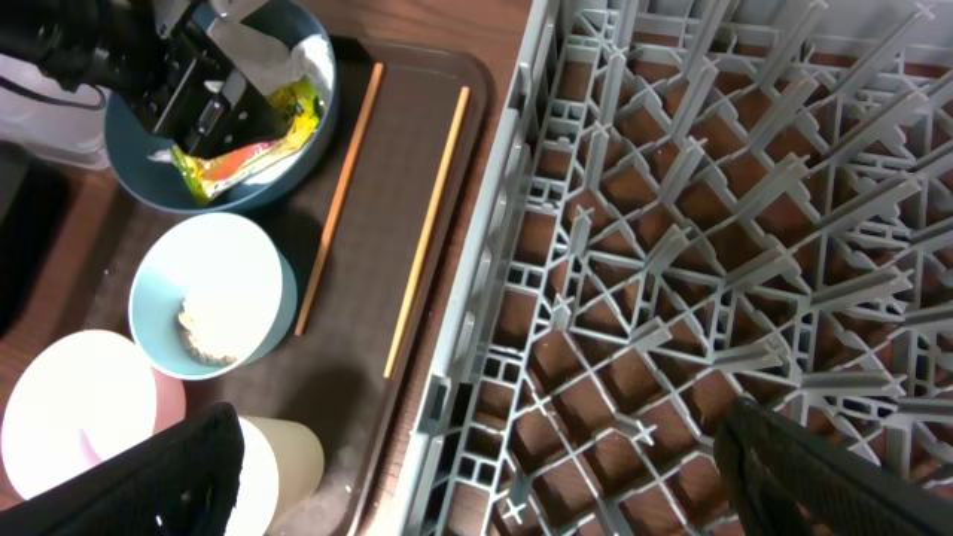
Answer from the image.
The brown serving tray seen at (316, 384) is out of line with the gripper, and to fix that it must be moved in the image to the right.
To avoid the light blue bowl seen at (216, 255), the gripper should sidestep right.
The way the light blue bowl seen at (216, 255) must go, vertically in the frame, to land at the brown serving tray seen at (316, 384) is down.
